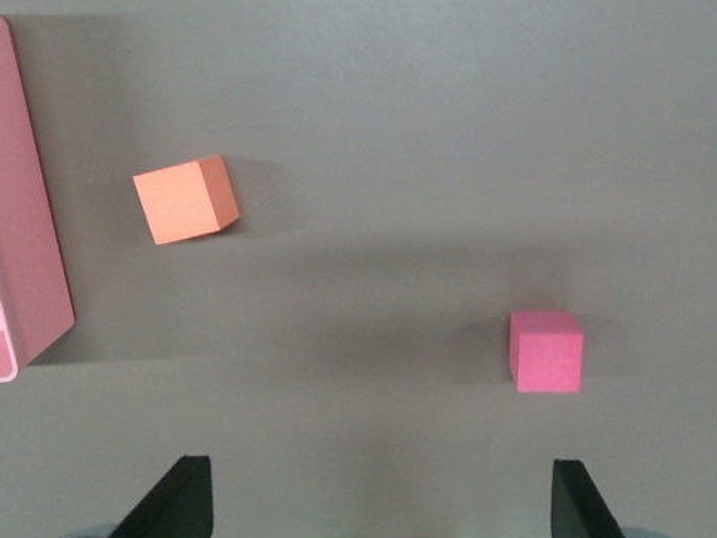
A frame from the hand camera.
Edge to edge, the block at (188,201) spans 7.8 cm.
